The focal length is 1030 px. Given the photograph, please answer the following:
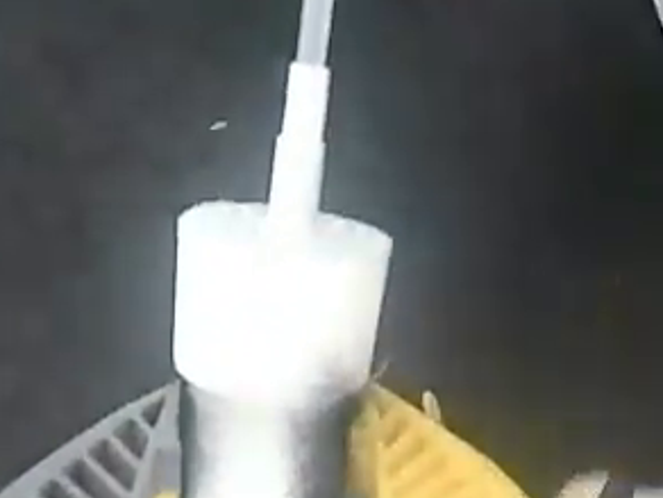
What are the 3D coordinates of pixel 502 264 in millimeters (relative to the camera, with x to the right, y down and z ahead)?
(33, 3, 198)

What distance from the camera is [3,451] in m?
0.225

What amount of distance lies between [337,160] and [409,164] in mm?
14

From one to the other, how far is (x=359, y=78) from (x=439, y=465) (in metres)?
0.097

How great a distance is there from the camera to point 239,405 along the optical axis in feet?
0.394

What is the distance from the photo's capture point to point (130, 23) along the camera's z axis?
7.77 inches

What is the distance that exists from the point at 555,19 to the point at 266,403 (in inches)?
3.98

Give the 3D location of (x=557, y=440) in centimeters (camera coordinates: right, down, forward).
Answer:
(4.5, 3.8, 20.6)

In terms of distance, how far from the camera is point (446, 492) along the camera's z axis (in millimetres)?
109

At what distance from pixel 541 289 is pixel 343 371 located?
85 mm

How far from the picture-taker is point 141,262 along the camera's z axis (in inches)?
8.23

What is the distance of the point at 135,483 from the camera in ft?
0.357

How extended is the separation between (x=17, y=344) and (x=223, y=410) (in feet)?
0.365

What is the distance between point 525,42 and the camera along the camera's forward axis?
0.617 feet

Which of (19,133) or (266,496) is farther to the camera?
(19,133)

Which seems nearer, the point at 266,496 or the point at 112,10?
the point at 266,496

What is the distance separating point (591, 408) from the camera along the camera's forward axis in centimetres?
20.3

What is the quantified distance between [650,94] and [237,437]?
108 mm

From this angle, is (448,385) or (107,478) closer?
(107,478)

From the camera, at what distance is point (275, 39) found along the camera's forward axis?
194 millimetres

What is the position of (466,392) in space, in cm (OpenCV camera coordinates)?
(2.7, 2.9, 20.6)
